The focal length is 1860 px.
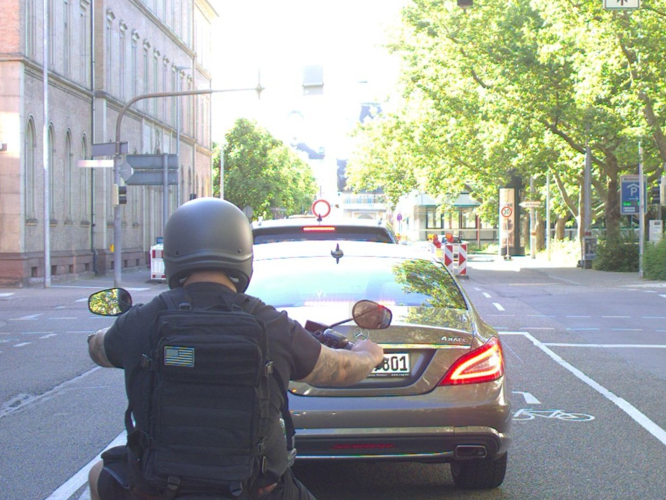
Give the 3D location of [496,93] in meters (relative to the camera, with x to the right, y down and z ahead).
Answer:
(6.75, -6.41, 76.51)

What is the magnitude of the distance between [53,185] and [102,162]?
1.67 metres

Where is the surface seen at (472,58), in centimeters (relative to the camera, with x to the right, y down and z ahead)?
(575, -787, 7679)

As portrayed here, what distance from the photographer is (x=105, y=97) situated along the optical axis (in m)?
60.0

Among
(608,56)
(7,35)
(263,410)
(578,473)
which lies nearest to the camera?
(263,410)

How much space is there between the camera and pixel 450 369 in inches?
383

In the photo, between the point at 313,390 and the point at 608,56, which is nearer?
the point at 313,390

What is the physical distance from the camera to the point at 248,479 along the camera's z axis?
4.92 metres

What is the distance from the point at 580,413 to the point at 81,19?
4191 centimetres

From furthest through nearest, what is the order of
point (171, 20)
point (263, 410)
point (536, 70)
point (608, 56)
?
point (171, 20)
point (536, 70)
point (608, 56)
point (263, 410)

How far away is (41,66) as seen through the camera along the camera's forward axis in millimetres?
49110

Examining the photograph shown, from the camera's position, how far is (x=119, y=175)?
60983mm

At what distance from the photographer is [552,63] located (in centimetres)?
6925

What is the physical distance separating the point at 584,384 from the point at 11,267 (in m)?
32.1

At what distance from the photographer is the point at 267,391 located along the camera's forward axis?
15.9 feet

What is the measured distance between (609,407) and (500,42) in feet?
198

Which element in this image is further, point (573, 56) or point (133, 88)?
point (133, 88)

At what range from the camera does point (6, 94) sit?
48589mm

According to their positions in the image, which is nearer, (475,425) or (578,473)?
(475,425)

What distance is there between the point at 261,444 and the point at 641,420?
10.4 meters

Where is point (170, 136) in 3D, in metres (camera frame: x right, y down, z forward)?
(-6.46, -4.49, 74.20)

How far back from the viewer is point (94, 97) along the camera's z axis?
57.9 m

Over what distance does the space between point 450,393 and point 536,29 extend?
60999 mm
